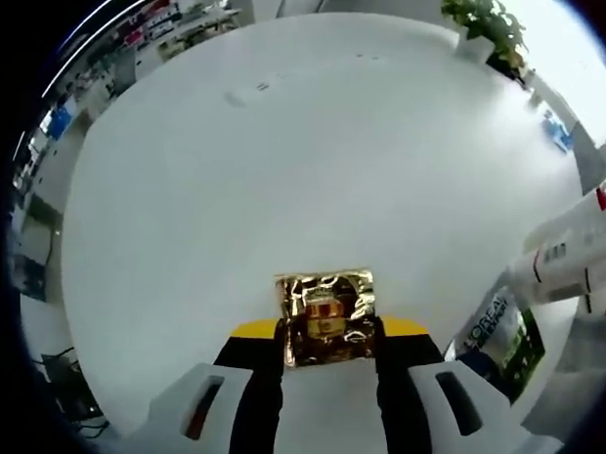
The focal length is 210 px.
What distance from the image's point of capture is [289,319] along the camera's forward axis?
0.129 metres

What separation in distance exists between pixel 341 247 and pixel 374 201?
48 mm

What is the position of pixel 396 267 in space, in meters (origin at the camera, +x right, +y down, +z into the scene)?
(0.069, 0.030, 0.140)

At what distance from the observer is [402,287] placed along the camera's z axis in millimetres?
134

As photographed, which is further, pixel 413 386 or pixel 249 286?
pixel 249 286

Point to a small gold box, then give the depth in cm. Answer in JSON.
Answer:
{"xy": [325, 317], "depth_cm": 12.7}

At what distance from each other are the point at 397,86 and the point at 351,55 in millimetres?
130

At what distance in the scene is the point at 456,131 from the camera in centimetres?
19.3

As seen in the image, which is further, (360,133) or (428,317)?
(360,133)

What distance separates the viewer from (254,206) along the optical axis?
0.166 m

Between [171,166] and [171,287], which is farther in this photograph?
[171,166]

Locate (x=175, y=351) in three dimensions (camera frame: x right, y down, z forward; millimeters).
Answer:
(-109, 102, 124)

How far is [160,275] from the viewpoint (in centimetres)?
14.9

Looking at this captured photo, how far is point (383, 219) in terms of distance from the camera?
15.5 centimetres

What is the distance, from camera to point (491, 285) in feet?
0.406

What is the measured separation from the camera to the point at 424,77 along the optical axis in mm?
248

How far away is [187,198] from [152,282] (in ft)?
0.280

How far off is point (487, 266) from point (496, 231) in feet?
0.141
